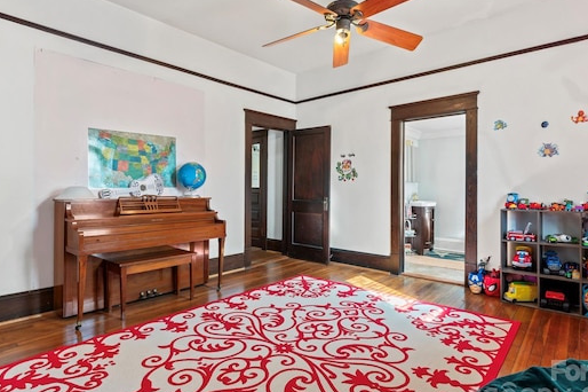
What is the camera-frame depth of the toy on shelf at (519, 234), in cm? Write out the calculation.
Opposite edges: (505, 235), (535, 235)
Physical size across the view ≈ 32.4 cm
Apparent size = 535 - 505 = 30 px
Focal length ≈ 350 px
Distance = focal length × physical size / apparent size = 350 × 32.4 / 30 = 378.0 cm
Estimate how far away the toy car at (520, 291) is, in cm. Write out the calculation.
Opposite edges: (503, 293), (537, 294)
Physical size across the view ≈ 35.7 cm
Apparent size = √((537 - 503)² + (294 - 293)²) = 34 px
Distance = focal length × physical size / apparent size = 350 × 35.7 / 34 = 367.5 cm
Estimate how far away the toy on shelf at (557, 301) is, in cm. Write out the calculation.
Opposite edges: (541, 300), (569, 305)
Physical size across the view ≈ 28.9 cm
Apparent size = √((569 - 541)² + (305 - 300)²) = 28 px
Distance = focal length × physical size / apparent size = 350 × 28.9 / 28 = 361.2 cm
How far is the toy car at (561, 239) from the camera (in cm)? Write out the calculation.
Opposite edges: (544, 238), (578, 239)
Physical size across the view ≈ 34.1 cm
Apparent size = √((578 - 544)² + (239 - 238)²) = 34 px
Distance = focal length × physical size / apparent size = 350 × 34.1 / 34 = 351.0 cm
